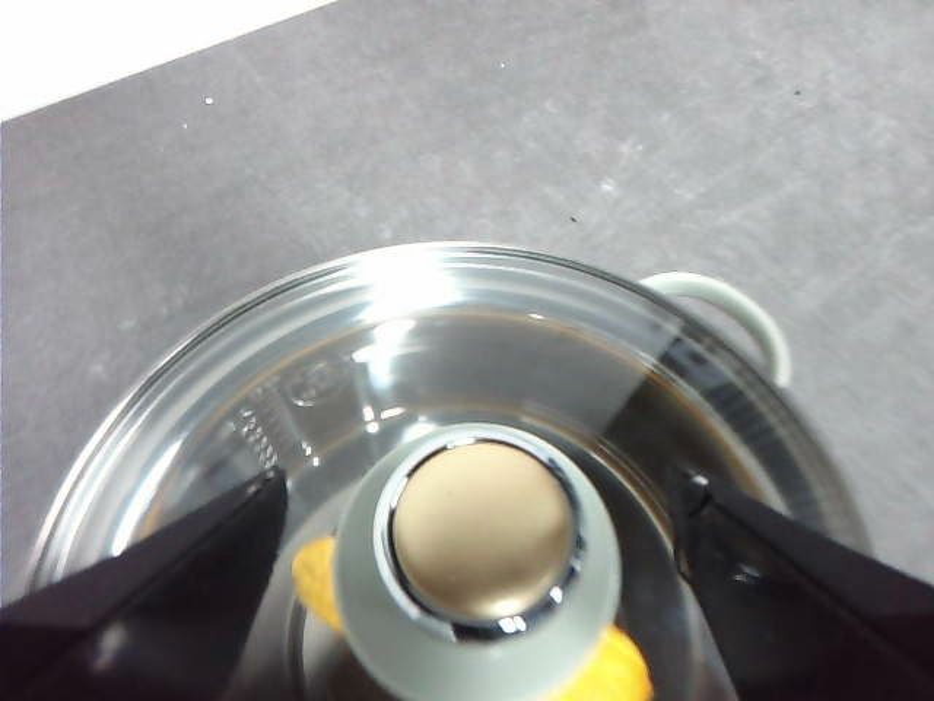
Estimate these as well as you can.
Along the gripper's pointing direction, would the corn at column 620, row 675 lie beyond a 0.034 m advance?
Yes
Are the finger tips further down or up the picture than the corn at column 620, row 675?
Up
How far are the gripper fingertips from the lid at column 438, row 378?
0.138 m
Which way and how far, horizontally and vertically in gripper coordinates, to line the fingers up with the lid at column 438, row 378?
Left 0.016 m, down 0.033 m
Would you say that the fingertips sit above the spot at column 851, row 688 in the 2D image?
Yes
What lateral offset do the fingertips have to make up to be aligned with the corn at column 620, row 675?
Right 0.049 m
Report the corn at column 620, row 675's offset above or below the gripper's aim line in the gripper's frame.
Down 0.112 m
